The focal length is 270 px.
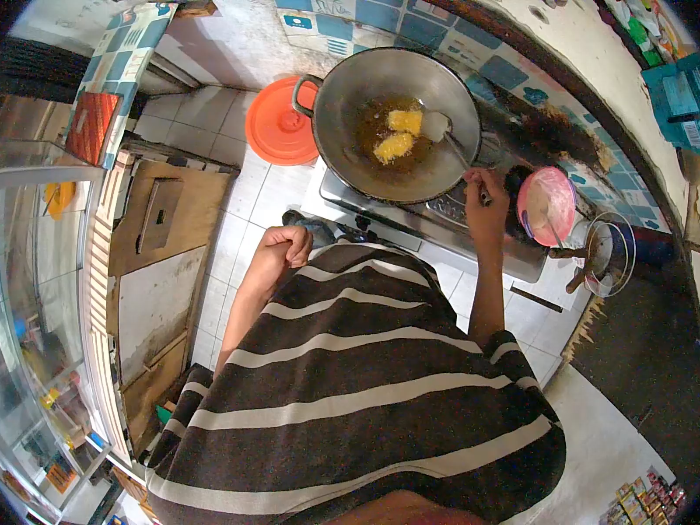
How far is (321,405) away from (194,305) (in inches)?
56.79

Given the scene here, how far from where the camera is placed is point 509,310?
1.407 metres

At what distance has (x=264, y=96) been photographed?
0.912 metres

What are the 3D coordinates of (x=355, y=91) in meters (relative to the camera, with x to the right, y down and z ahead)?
(0.014, -0.402, 0.539)

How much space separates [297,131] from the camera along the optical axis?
0.939 meters

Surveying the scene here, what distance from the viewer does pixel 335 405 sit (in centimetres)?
20.1

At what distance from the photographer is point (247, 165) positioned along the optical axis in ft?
4.349

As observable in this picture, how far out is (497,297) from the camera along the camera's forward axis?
379 millimetres

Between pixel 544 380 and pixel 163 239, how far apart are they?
2683 mm

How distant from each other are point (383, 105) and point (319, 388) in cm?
61.2

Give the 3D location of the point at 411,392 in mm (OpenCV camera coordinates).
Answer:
(53, 112, 208)

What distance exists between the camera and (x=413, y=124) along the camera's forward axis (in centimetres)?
58.5

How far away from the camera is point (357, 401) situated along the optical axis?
0.203 metres

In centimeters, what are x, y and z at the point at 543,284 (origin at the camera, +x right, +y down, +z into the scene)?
(76.8, 8.4, 86.3)

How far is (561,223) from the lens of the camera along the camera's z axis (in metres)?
0.591
